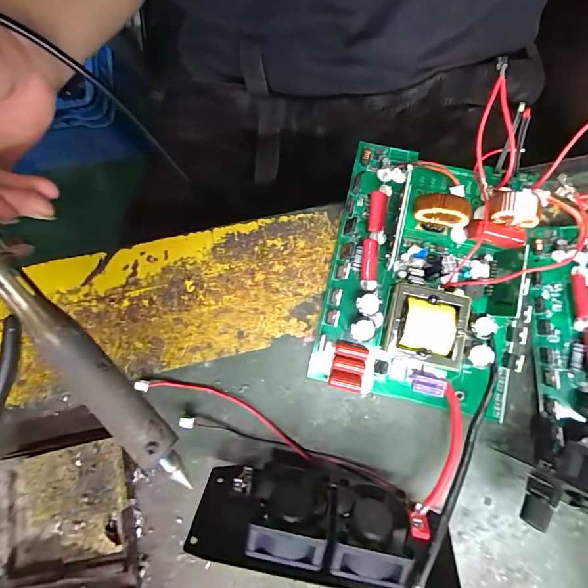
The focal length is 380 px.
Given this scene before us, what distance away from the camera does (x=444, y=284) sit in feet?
0.814

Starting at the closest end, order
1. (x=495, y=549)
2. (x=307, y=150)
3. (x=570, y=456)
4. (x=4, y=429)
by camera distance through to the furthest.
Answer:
(x=570, y=456) → (x=495, y=549) → (x=4, y=429) → (x=307, y=150)

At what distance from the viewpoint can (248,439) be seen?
25.6cm

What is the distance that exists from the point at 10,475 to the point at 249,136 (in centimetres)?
33.1

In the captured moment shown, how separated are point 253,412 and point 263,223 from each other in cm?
12.7

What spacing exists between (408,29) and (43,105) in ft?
0.864

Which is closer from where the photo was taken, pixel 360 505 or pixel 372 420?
pixel 360 505

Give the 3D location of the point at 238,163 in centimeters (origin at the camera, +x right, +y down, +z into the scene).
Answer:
(-5.9, -14.2, 39.5)

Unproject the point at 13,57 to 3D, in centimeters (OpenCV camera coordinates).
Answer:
(-15.7, -13.4, 20.7)

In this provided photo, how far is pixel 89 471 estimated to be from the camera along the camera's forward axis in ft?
0.784

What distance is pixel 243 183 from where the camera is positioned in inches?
15.67

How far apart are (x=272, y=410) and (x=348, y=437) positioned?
0.170 ft

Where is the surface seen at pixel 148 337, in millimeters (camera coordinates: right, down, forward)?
(-98, 27, 267)

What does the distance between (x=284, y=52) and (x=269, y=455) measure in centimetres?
32.1

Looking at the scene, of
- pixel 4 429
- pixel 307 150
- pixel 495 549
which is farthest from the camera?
pixel 307 150

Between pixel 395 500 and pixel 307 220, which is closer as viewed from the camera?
pixel 395 500

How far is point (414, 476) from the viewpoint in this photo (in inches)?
9.80

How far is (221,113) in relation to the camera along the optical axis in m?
0.388

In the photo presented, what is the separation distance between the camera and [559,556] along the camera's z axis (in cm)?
23.5

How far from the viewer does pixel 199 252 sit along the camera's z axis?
0.879 feet

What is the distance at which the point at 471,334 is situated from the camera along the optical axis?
0.734 ft

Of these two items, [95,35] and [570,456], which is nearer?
[570,456]

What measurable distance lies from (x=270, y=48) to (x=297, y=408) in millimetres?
300
